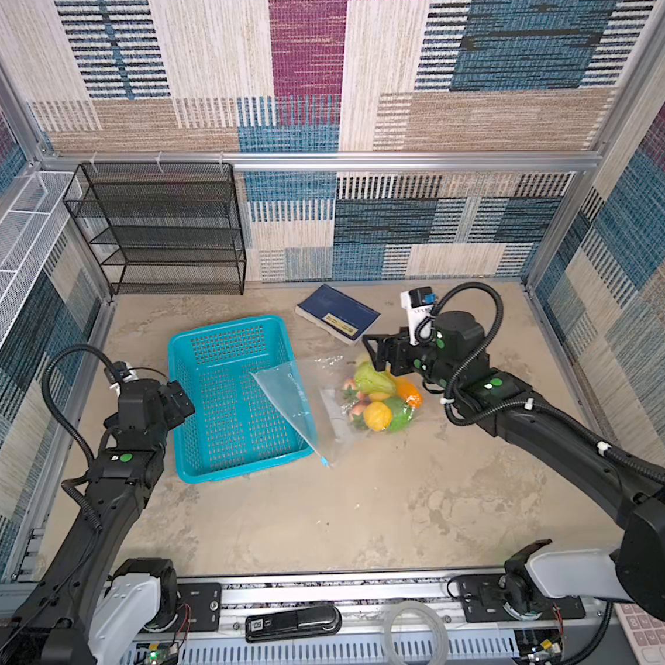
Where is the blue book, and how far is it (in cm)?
(337, 313), 114.4 cm
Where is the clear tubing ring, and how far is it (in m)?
(389, 652), 0.710 m
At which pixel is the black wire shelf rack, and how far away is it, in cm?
(152, 228), 111.8 cm
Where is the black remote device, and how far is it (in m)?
(325, 619), 0.688 m
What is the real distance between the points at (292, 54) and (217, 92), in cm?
15.9
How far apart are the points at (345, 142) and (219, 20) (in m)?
0.332
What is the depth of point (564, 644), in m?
0.717
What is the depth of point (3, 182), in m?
0.859
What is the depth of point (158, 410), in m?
0.654
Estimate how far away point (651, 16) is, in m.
0.779
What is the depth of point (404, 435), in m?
0.946
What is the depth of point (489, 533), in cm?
82.4
